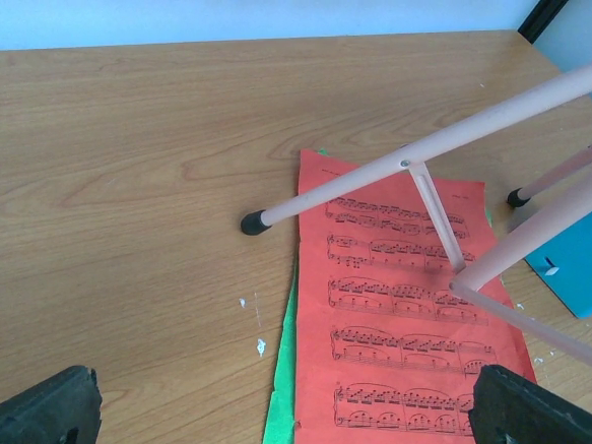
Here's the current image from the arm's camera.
### Which side of the red paper sheet-music page located at (x=394, y=351), right or left in the camera view, faces away from the green page located at (x=278, y=429)?
right

### Which half of the photo should I crop off to keep the red paper sheet-music page located at (x=394, y=351), left or right?
left

### Looking from the bottom of the picture upward, is the green page located at (x=278, y=429) seen later than the red paper sheet-music page located at (x=394, y=351)?
no

